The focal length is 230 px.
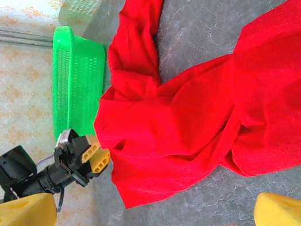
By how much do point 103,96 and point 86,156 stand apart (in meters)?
0.126

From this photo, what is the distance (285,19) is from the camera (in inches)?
7.08

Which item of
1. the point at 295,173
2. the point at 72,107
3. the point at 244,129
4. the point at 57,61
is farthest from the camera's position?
the point at 57,61

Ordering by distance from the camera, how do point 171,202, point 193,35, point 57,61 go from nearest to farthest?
point 193,35 < point 171,202 < point 57,61

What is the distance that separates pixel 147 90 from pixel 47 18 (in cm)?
57.0

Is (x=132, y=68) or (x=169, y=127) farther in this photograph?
(x=132, y=68)

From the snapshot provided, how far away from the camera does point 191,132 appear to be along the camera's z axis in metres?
0.257

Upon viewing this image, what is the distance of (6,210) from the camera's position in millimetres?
74

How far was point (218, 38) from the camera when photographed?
0.922ft

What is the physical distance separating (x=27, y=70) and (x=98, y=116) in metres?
0.571

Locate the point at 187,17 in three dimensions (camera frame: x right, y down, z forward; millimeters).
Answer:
(54, -138, 327)

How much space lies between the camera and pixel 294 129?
0.618ft

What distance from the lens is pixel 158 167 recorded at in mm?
332

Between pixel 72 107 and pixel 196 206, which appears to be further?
pixel 72 107

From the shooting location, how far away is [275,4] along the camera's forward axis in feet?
0.718

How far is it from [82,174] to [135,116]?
0.804 feet

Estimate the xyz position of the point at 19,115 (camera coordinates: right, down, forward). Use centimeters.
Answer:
(-43.5, 0.8, 75.0)

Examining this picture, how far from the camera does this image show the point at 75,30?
0.790m

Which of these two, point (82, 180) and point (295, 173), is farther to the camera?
point (82, 180)

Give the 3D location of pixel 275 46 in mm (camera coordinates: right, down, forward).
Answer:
(109, -58, 194)

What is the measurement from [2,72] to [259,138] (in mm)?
815

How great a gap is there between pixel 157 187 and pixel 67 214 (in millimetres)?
558

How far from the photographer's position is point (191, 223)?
0.330 meters
